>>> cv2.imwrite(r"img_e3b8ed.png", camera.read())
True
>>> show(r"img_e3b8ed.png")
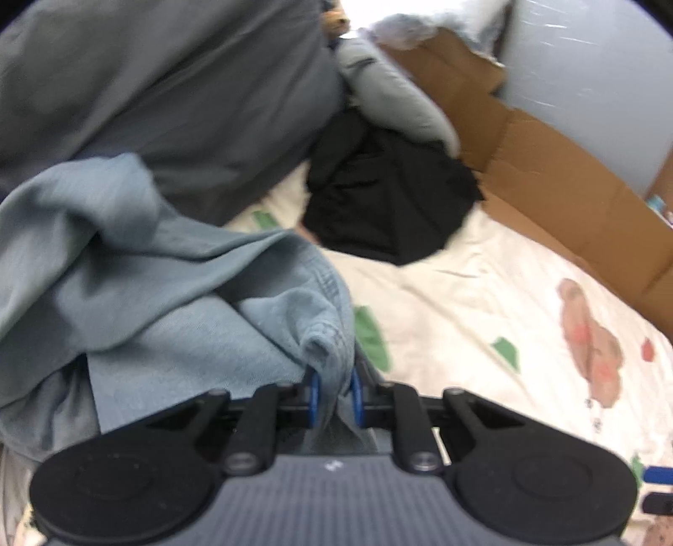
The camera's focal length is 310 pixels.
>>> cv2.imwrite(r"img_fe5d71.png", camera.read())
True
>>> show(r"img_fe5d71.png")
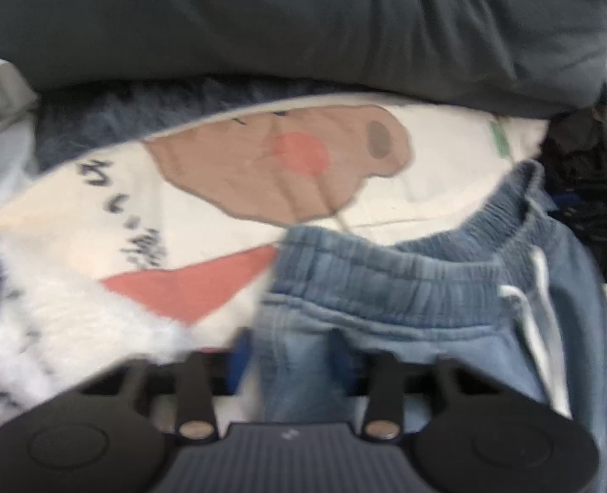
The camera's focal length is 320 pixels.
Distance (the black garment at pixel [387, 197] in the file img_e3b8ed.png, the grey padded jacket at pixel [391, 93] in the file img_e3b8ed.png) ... 159 mm
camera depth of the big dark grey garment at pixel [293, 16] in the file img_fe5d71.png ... 160 mm
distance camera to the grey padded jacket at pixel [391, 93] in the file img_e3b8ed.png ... 355 mm
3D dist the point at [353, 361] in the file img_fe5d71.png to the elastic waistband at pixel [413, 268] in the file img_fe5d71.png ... 64 mm
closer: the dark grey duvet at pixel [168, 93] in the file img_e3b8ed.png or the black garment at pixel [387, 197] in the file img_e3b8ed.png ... The dark grey duvet
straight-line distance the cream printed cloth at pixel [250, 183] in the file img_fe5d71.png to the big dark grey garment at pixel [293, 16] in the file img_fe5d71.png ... 113 mm
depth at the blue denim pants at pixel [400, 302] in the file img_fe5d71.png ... 148 mm
